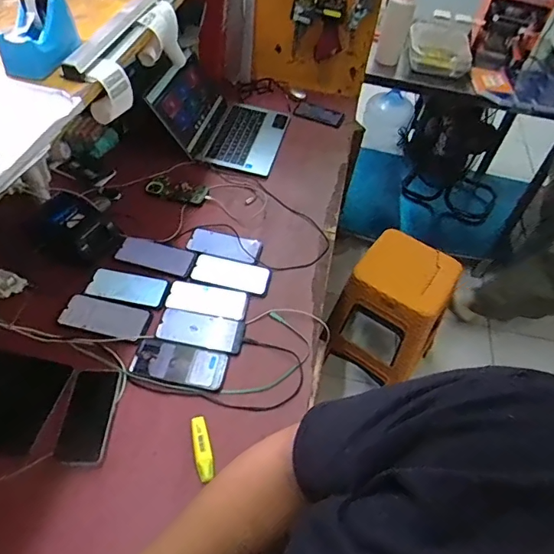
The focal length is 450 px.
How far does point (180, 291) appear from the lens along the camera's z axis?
94.4cm

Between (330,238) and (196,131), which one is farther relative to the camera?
(196,131)

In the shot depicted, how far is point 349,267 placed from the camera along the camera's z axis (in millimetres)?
1964

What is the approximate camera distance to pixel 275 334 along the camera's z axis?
90.1cm

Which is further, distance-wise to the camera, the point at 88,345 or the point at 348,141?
the point at 348,141

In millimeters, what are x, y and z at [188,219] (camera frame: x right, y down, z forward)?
(-221, -144, 1130)

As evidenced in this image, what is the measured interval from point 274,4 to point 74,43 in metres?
0.967

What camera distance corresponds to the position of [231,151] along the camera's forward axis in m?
1.277

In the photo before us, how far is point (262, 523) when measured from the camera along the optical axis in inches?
16.79

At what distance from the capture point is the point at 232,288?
0.973m

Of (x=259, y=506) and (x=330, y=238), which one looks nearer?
(x=259, y=506)

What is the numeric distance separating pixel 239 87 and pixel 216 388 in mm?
1077

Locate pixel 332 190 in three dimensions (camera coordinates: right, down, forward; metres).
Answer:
(0.150, -0.233, 1.223)

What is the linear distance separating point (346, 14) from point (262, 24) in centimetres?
33.9

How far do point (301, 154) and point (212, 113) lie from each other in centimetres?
32.5

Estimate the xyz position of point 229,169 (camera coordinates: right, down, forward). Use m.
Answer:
(-0.129, -0.295, 1.239)

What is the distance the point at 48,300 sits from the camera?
90.1 centimetres

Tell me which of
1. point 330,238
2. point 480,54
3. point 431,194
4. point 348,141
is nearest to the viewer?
point 330,238

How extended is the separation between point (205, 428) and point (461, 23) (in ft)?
6.515

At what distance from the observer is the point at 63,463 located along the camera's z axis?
69.6cm

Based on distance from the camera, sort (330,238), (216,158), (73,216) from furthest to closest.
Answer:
(216,158), (330,238), (73,216)

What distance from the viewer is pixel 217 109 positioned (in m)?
1.394

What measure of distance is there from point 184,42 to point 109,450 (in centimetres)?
115.9
